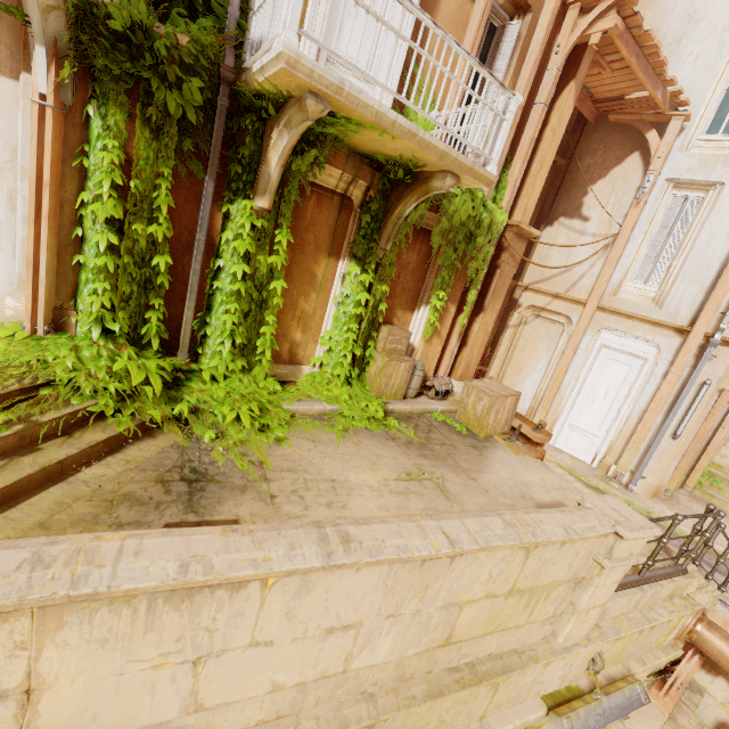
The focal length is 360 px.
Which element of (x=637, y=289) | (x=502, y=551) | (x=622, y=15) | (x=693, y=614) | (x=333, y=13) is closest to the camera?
(x=502, y=551)

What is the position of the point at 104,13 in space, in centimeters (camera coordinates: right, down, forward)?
(-273, -368, 382)

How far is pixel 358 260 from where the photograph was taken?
6805 millimetres

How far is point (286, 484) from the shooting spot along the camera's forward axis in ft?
14.7

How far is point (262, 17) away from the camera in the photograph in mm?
4441

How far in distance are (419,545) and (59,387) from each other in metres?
4.22

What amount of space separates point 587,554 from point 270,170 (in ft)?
19.5

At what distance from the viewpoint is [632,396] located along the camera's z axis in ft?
33.8

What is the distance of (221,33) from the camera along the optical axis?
468 centimetres

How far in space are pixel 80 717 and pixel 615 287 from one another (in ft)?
42.8

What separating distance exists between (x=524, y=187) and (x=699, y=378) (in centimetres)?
659

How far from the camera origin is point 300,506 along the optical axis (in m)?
4.20

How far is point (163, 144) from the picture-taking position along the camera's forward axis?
15.3ft

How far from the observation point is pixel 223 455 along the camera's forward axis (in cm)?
469

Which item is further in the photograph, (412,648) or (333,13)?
(333,13)

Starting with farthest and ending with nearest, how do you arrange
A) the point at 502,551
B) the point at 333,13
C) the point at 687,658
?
the point at 687,658 → the point at 333,13 → the point at 502,551

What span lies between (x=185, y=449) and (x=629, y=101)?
1349 cm

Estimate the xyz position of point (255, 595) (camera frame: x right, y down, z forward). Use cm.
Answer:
(-61, 130, 206)

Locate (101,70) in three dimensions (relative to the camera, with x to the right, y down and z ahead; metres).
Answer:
(-2.92, -3.27, 4.05)

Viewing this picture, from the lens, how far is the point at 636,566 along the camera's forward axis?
4.97 meters

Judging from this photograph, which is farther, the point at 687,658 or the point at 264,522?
the point at 687,658

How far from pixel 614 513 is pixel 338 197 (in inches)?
238
